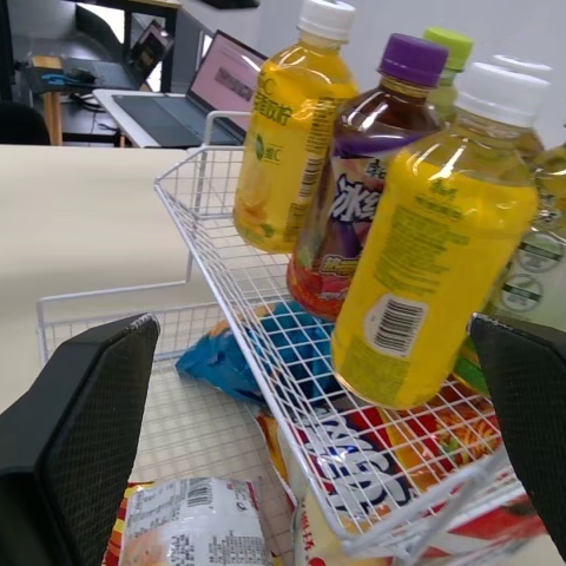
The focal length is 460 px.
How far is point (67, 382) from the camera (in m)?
0.067
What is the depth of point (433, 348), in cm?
19.5
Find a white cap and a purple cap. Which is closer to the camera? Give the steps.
White cap: at (324, 18), depth ~ 24.0 cm
Purple cap: at (414, 59), depth ~ 19.8 cm
Compare the depths: 19.8 < 24.0
Closer: purple cap
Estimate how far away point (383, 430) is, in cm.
26.6
